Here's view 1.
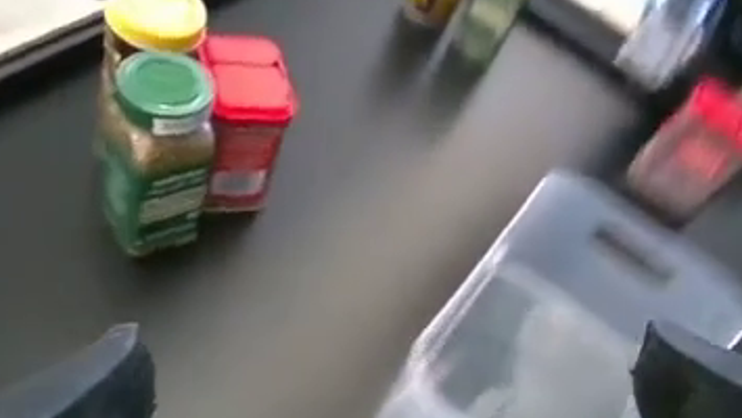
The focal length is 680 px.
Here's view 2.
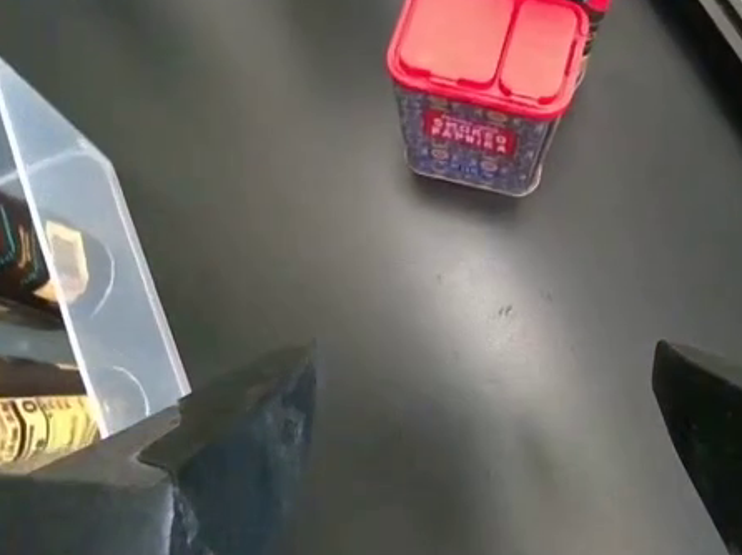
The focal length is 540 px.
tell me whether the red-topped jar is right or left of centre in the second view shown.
Right
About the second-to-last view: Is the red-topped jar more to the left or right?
Left
